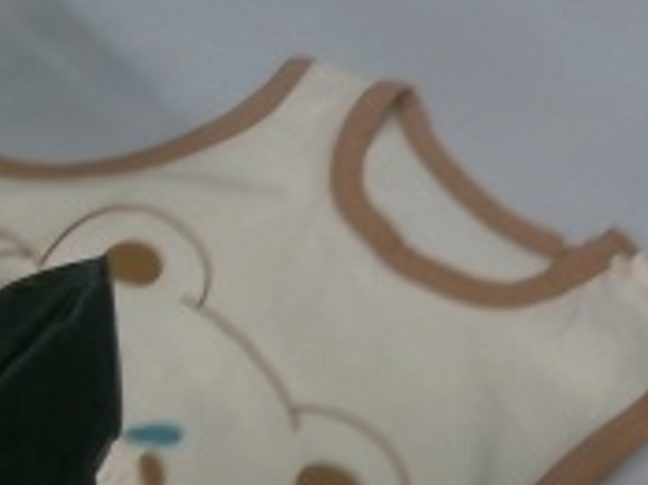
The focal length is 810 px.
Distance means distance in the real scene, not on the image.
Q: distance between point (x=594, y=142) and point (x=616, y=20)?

Approx. 9 centimetres.

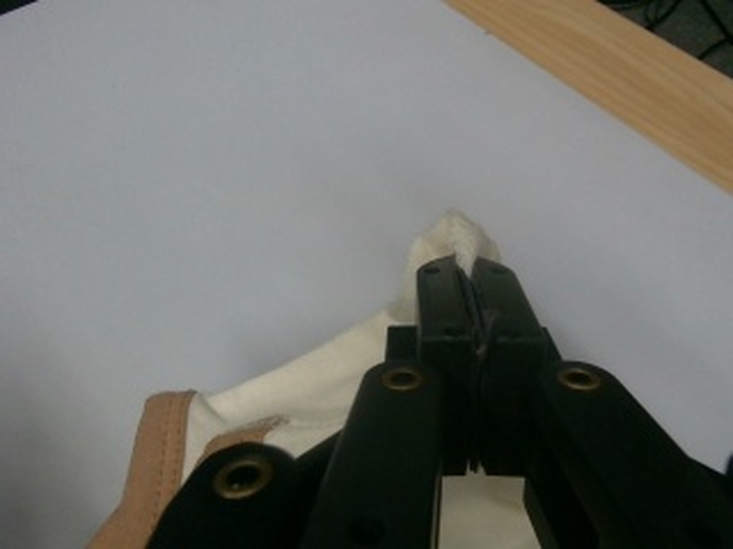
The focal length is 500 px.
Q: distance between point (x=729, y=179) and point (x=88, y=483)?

Approx. 31 centimetres.

